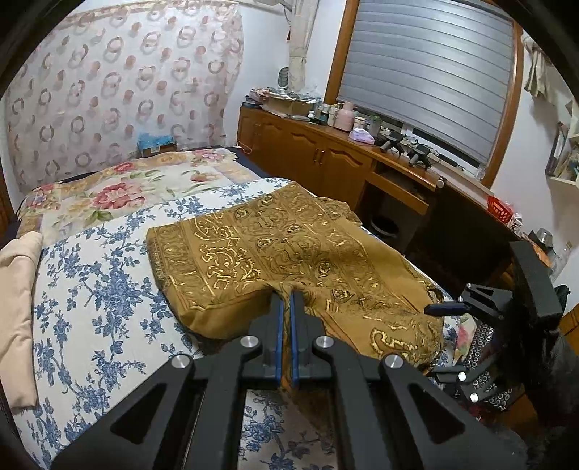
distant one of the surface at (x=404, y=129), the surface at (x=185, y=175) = surface at (x=404, y=129)
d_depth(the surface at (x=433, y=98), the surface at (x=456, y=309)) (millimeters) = 881
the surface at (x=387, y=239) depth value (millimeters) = 1452
